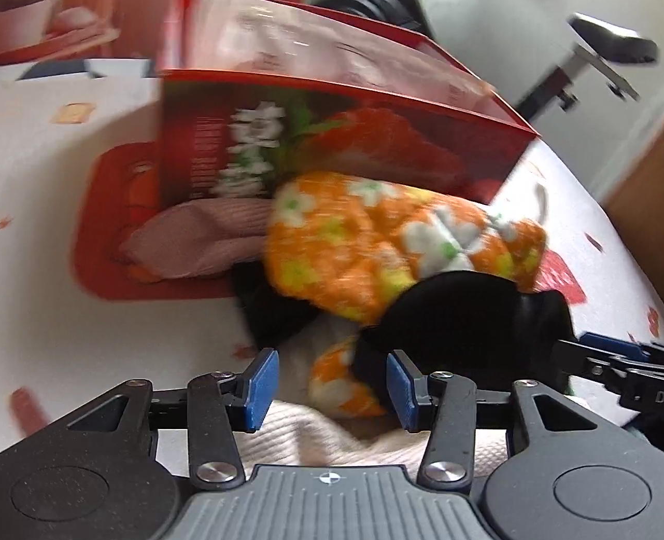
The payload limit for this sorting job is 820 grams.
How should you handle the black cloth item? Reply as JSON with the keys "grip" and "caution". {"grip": "pinch a raised fold of the fabric between the fingers", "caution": "lift slowly so the neighbouring cloths are not dragged along"}
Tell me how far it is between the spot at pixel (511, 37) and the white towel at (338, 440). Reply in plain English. Straight-line distance, the spot at pixel (511, 37) to the white towel at (338, 440): 1143 millimetres.
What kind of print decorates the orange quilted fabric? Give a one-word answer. Floral
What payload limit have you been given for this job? My payload limit for this job is 820 grams.
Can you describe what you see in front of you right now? I see a pile of assorted cloth items on a patterned table in front of an open red box, with my gripper at the bottom of the view.
